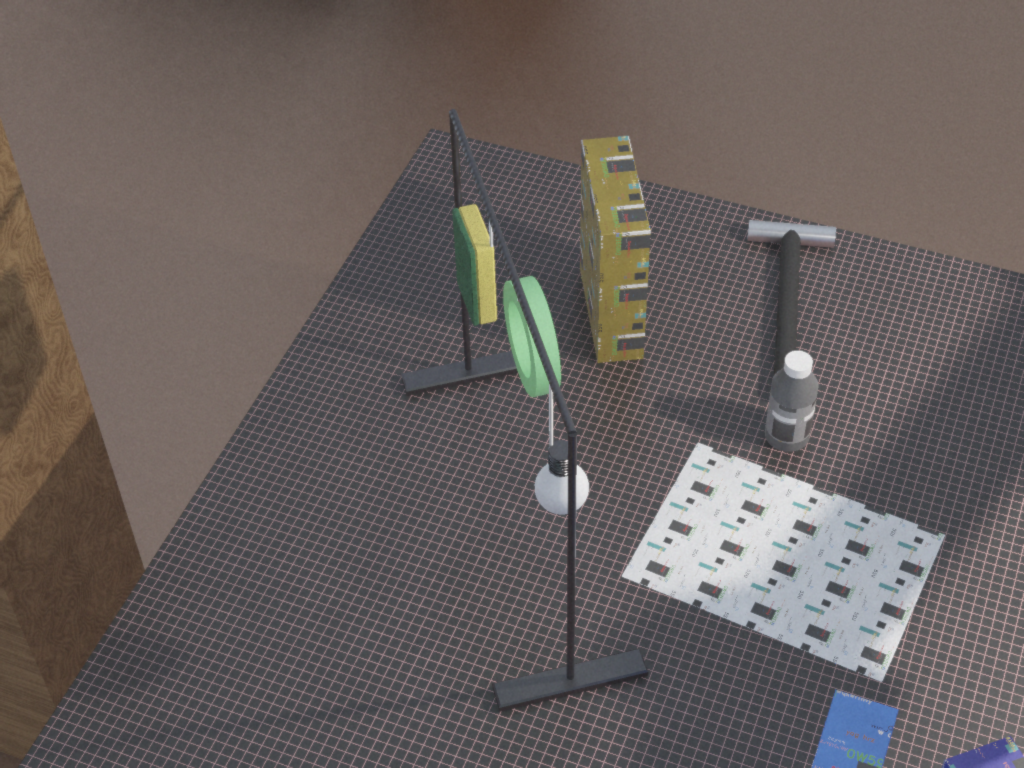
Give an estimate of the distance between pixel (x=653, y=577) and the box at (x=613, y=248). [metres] 0.37 meters
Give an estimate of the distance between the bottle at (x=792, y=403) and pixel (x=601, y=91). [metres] 1.78 meters
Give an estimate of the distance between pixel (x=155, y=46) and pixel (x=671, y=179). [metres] 1.18 meters
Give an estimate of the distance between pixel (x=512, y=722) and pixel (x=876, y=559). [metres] 0.45 meters
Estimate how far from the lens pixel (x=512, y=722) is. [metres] 1.74 meters
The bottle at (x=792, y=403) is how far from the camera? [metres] 1.90 meters
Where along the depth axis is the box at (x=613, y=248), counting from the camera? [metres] 1.92 meters
